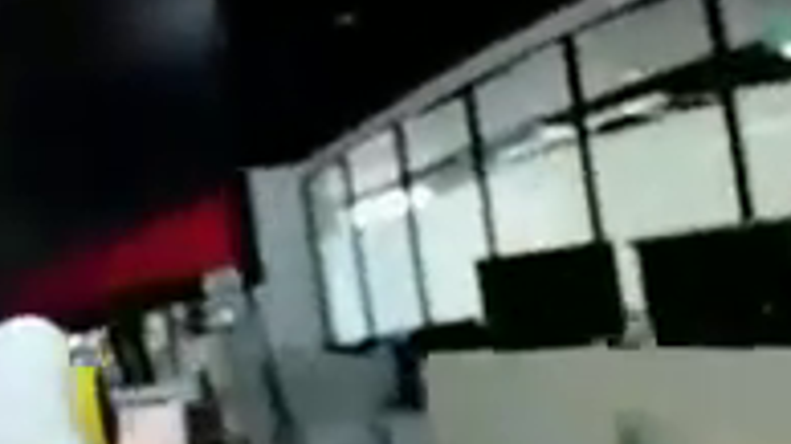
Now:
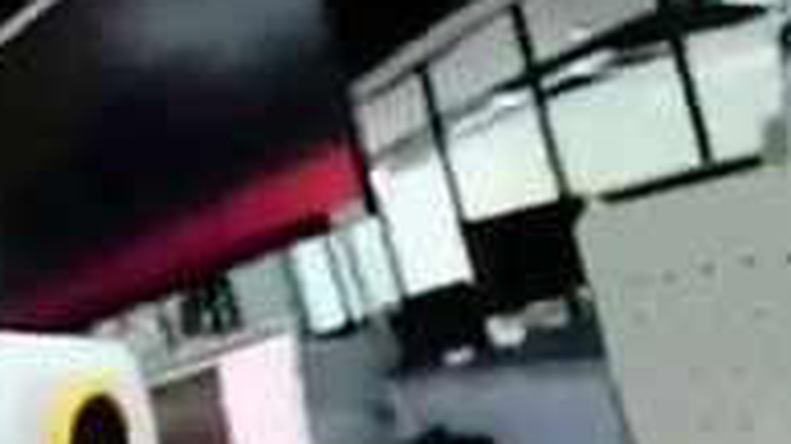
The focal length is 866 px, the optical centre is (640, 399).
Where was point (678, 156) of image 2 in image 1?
[718, 212]
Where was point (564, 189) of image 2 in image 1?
[598, 233]
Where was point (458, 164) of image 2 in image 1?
[496, 194]
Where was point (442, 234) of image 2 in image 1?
[465, 265]
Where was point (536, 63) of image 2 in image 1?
[583, 99]
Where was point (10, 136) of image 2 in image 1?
out of view
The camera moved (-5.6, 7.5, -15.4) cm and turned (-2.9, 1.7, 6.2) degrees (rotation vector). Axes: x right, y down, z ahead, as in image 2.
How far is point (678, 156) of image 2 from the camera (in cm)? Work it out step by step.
Match in image 1: (718, 212)
Lens distortion: small
Without the rotation = (718, 212) rotated by (2.9, -1.7, -6.2) degrees = (670, 160)
Parallax in x = 670 − 678 = -8 px, too small to triangulate
Depth by eye ≈ 414.8 cm
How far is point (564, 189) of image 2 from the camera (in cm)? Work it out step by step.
Match in image 1: (598, 233)
Lens distortion: small
Without the rotation = (598, 233) rotated by (2.9, -1.7, -6.2) degrees = (551, 194)
Parallax in x = 551 − 564 = -13 px
Pixels from centre = 551 − 640 = -89 px
Depth = (focal length × move right − pixels from centre × move ahead) ÷ parallax = (866 × (-5.6) − (-89) × (-15.4)) ÷ (-13) = (-4849.6 − 1370.6) ÷ (-13) = -6220.2 ÷ (-13) = 478.5 cm
